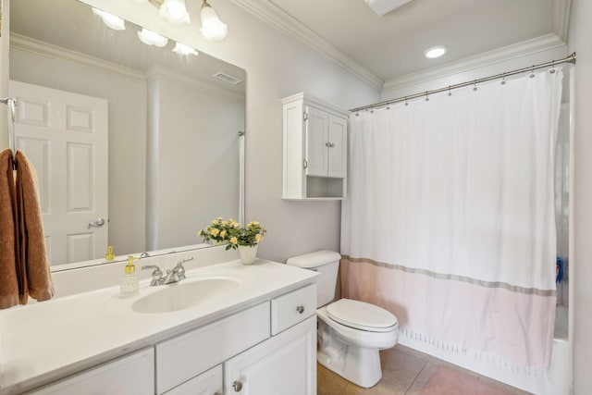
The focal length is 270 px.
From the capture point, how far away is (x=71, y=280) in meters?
1.06

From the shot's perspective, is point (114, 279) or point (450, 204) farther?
point (450, 204)

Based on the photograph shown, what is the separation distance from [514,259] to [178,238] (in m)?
1.92

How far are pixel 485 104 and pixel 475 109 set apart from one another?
0.18ft

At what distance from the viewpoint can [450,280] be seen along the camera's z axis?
1841 millimetres

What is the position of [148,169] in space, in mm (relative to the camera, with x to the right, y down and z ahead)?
(-701, -132, 1291)

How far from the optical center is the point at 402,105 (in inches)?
81.2

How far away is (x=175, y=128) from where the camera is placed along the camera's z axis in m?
1.39

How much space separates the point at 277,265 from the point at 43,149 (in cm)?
113

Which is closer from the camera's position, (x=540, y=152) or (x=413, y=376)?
(x=540, y=152)

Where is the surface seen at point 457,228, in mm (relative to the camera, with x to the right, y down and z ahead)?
(1081, 204, 1818)

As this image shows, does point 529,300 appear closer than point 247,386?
No

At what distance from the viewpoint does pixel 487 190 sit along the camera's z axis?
171 cm

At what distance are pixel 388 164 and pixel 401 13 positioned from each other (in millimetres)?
1025

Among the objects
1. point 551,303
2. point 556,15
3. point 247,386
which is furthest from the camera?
point 556,15

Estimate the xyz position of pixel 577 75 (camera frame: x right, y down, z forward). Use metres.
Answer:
(1.36, -0.59, 1.31)

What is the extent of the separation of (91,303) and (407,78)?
306 centimetres

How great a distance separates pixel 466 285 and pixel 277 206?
135 cm

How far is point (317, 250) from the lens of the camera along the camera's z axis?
87.4 inches

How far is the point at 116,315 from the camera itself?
0.88 m

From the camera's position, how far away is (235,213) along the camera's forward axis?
5.33ft

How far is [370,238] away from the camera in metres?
2.21

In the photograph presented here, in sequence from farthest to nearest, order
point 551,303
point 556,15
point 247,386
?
1. point 556,15
2. point 551,303
3. point 247,386
